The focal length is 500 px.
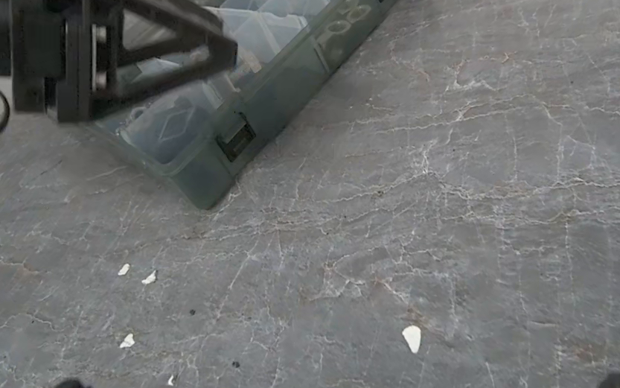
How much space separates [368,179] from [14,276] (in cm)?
30.6

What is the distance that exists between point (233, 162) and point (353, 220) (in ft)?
0.366

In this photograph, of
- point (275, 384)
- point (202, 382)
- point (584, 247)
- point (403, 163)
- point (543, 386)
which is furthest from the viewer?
point (403, 163)

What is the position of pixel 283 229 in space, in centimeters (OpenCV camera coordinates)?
(-1.5, 1.9, 32.8)

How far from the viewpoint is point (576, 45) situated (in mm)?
319

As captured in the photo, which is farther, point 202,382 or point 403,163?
point 403,163

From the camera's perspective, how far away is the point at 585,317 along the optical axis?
0.217 metres

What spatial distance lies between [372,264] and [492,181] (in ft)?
0.262

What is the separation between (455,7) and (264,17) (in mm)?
162

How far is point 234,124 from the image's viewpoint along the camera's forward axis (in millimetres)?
364

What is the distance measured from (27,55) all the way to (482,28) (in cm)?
30.7

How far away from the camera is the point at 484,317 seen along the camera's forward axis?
236mm

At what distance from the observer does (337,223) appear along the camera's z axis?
311 mm

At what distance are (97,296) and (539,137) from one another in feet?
1.006

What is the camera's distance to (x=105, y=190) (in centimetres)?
45.6

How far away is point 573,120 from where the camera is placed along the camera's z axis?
11.12 inches

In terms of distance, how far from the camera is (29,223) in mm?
478

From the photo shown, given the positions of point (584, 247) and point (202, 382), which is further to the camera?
point (202, 382)

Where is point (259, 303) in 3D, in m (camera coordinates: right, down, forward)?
(-0.028, 0.056, 0.299)

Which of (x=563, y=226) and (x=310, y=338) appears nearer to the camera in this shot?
(x=563, y=226)

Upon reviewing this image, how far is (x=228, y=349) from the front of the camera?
0.289 m

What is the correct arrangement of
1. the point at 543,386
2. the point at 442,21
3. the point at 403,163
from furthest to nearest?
the point at 442,21, the point at 403,163, the point at 543,386

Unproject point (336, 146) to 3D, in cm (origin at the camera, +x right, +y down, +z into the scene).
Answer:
(2.0, -3.4, 35.9)
